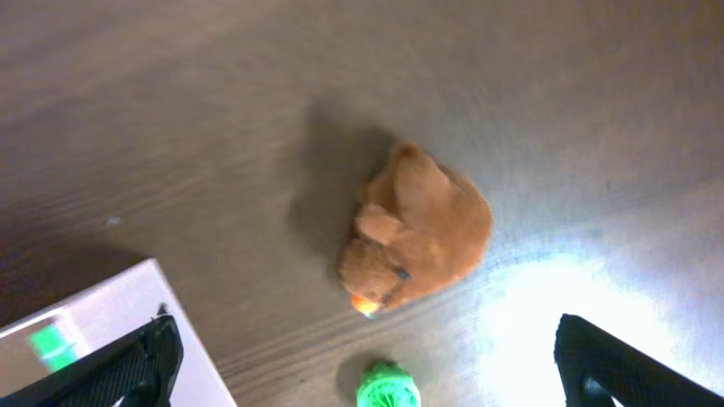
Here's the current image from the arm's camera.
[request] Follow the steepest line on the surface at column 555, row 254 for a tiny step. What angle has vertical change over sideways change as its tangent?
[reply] 0°
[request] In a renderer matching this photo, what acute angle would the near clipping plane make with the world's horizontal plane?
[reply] 9°
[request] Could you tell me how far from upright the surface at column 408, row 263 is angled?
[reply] 73°
